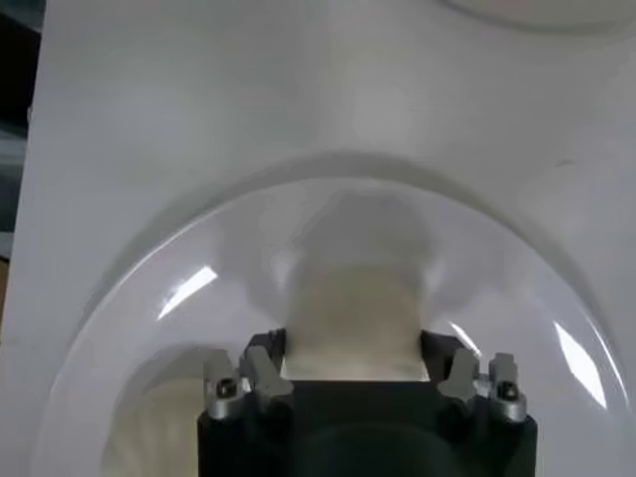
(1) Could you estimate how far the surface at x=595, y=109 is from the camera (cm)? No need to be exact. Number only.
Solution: 26
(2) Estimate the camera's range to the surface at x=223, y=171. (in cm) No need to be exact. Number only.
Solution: 26
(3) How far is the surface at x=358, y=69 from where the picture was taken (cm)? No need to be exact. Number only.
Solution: 27
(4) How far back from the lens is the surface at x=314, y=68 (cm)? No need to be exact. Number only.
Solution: 27
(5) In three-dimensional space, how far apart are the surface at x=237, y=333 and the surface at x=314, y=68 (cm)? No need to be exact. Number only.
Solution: 17
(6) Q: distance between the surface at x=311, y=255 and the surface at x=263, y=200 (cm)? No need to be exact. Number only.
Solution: 4
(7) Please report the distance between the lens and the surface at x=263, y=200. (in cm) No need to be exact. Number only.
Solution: 23
